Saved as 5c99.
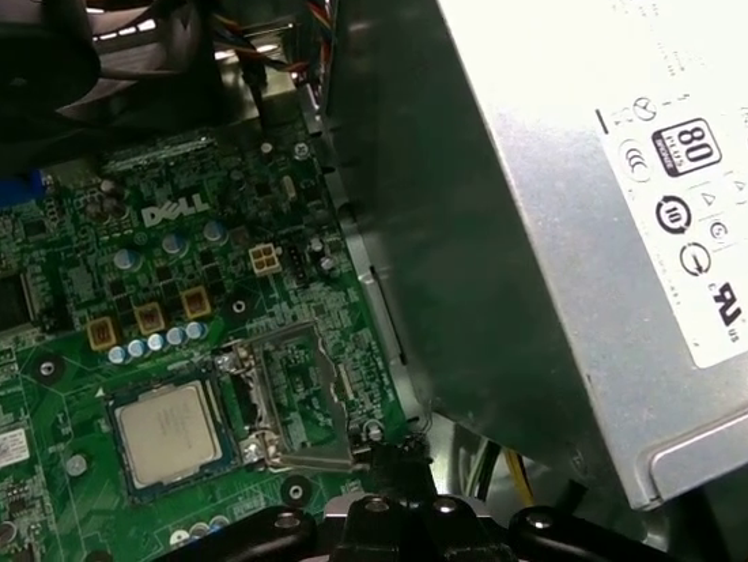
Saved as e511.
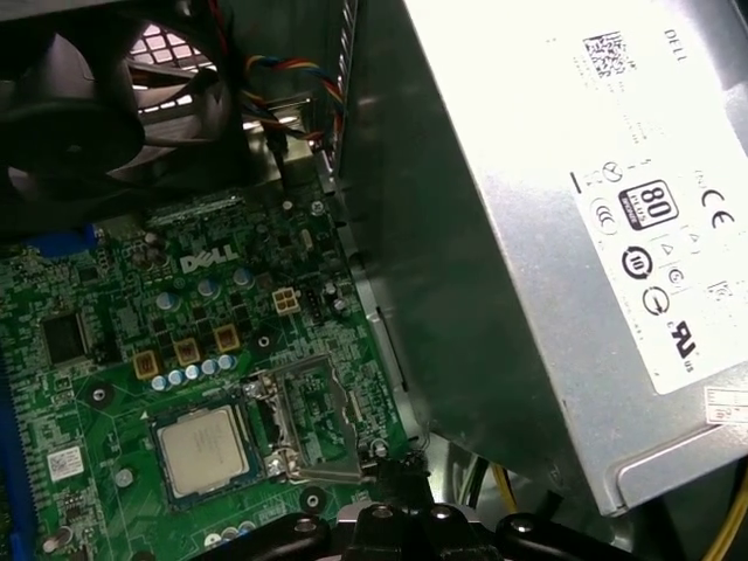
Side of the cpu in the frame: left.
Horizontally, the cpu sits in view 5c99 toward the left.
